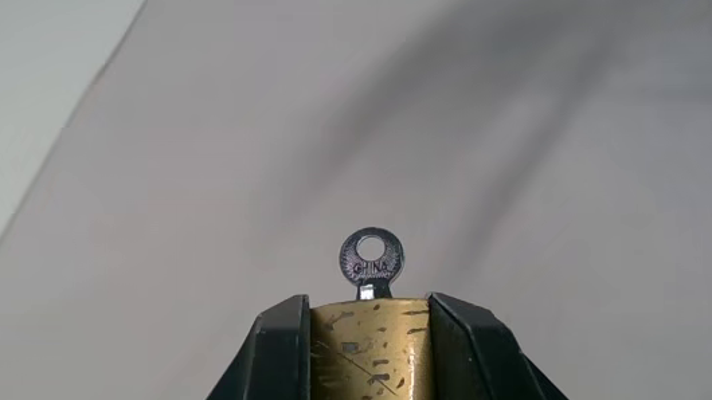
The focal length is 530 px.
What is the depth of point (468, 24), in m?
0.285
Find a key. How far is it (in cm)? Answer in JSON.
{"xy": [372, 262], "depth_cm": 10.2}
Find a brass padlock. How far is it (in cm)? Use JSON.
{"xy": [372, 365], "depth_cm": 8.9}
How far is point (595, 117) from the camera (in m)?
0.235
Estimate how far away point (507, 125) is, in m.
0.237
